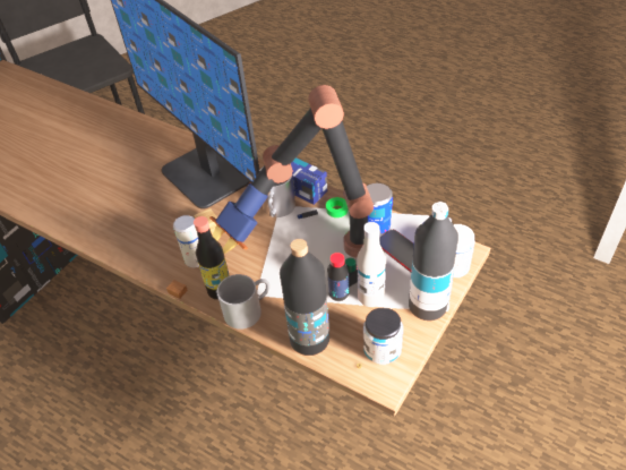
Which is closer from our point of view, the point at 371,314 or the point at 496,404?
the point at 371,314

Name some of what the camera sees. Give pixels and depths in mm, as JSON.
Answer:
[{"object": "bottle", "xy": [370, 268], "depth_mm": 1366}, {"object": "monitor", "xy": [188, 88], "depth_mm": 1557}, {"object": "jar", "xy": [383, 335], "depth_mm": 1287}, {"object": "phone", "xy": [397, 248], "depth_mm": 1568}]

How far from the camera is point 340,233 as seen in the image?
162.3cm

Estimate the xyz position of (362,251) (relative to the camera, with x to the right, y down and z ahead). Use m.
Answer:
(0.105, 0.036, 1.359)

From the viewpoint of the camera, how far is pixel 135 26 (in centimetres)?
162.4

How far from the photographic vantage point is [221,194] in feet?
5.692

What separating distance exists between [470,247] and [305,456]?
1.111 m

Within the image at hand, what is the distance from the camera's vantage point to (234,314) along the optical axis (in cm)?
140.8

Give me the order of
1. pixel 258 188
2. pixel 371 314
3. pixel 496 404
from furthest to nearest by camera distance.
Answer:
pixel 496 404 → pixel 258 188 → pixel 371 314

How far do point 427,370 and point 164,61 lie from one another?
144.3 cm

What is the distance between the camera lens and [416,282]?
1.360 meters

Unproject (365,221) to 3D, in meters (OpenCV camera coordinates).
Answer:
(0.120, -0.031, 1.497)

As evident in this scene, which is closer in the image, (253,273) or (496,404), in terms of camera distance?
(253,273)

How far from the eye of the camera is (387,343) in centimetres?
130.1

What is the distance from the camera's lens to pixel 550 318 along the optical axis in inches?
98.60

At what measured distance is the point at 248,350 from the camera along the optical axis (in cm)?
249.4

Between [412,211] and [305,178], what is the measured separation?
4.468 feet

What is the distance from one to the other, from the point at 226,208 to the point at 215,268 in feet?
0.457
